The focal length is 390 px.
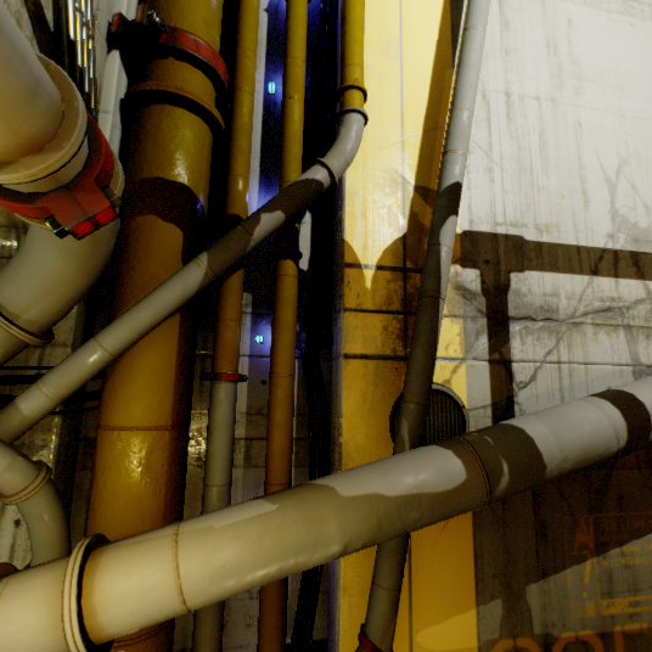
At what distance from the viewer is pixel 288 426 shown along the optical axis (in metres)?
3.69

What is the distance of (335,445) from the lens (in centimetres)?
387

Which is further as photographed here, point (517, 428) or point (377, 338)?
point (377, 338)

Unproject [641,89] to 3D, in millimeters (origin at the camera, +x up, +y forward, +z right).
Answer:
(3186, 5164, 4254)

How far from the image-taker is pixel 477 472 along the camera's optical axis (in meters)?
2.61

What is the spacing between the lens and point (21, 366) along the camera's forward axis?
10.8ft

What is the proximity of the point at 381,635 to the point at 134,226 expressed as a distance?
397 cm

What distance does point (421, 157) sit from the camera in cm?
437

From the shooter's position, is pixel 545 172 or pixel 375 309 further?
pixel 545 172

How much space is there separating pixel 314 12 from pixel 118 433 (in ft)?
17.8

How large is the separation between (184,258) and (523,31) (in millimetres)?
5182

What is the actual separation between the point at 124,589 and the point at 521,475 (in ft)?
8.31

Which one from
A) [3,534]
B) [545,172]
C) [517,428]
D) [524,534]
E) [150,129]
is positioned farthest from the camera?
[545,172]

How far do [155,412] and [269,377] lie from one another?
1.06 metres

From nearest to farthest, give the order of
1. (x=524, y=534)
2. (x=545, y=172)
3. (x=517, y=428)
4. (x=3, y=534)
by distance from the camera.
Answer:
(x=517, y=428)
(x=3, y=534)
(x=524, y=534)
(x=545, y=172)

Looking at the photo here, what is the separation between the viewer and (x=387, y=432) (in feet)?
12.4

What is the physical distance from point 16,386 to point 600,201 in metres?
6.45

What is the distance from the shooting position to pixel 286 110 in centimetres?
424

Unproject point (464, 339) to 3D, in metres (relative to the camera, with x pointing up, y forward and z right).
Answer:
(-0.15, 4.09, 1.46)

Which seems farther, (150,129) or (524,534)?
(524,534)

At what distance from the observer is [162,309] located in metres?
3.24

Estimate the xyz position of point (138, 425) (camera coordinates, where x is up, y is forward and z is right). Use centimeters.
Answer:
(-80, 317, -152)

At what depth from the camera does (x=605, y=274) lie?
455 centimetres
